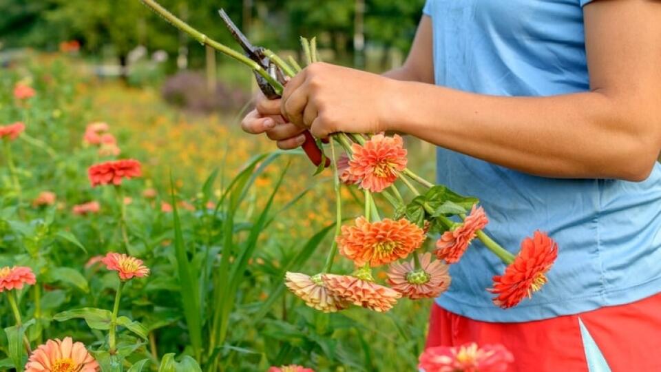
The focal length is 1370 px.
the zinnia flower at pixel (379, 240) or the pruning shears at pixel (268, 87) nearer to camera zinnia flower
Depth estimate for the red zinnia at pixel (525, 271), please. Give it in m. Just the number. 1.2
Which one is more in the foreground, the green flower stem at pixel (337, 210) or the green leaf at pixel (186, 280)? green flower stem
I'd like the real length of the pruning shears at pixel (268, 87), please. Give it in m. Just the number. 0.2
